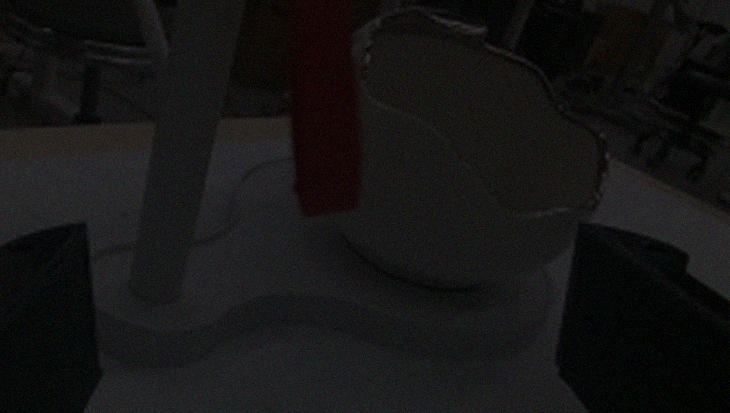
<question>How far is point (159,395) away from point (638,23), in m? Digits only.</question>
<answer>4.60</answer>
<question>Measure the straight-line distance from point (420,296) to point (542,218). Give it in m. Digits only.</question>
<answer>0.06</answer>
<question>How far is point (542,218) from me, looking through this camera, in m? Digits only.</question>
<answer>0.27</answer>
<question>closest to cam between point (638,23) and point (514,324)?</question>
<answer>point (514,324)</answer>
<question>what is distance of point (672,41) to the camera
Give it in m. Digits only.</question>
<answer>4.38</answer>
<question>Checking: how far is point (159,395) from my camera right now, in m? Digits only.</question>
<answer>0.21</answer>
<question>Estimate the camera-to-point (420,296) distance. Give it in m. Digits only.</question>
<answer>0.31</answer>
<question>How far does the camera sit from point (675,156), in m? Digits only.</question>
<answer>4.03</answer>
